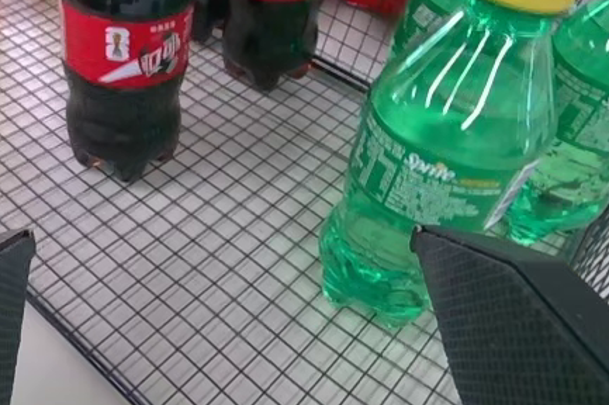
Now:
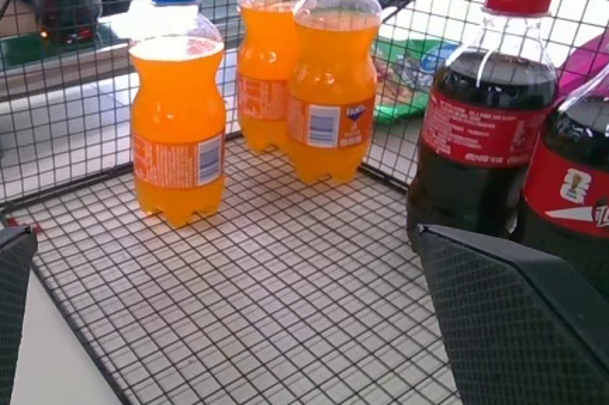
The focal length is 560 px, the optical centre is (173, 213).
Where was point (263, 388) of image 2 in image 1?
[23, 147]
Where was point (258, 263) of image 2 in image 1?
[27, 53]
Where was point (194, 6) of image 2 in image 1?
out of view
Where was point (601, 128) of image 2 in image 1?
out of view
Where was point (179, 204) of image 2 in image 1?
out of view
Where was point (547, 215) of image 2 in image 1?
out of view
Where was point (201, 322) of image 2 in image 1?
out of view
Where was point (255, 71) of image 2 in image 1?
out of view
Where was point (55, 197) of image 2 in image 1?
out of view
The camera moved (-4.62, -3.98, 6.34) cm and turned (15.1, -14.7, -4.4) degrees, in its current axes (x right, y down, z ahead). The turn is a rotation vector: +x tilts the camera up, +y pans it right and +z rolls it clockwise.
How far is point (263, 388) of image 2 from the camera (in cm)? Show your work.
In image 1: (23, 147)
Lens distortion: small
With the camera's turn undone = (23, 147) rotated by (-15.1, 14.7, 4.4) degrees = (170, 290)
Parallax in y = 290 - 388 = -98 px
Pixels from centre = 290 - 213 = 77 px
Depth = (focal length × move down - pixels from centre × move ahead) / parallax = (560 × (-3.98) - 77 × 6.34) / (-98) = (-2228.8 - 488.18) / (-98) = -2716.98 / (-98) = 27.7 cm
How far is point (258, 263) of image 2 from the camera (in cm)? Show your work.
In image 1: (27, 53)
Lens distortion: small
With the camera's turn undone = (27, 53) rotated by (-15.1, 14.7, 4.4) degrees = (183, 203)
Parallax in x = 183 - 258 = -75 px
Pixels from centre = 183 - 173 = 10 px
Depth = (focal length × move right - pixels from centre × move ahead) / parallax = (560 × (-4.62) - 10 × 6.34) / (-75) = (-2587.2 - 63.4) / (-75) = -2650.6 / (-75) = 35.3 cm
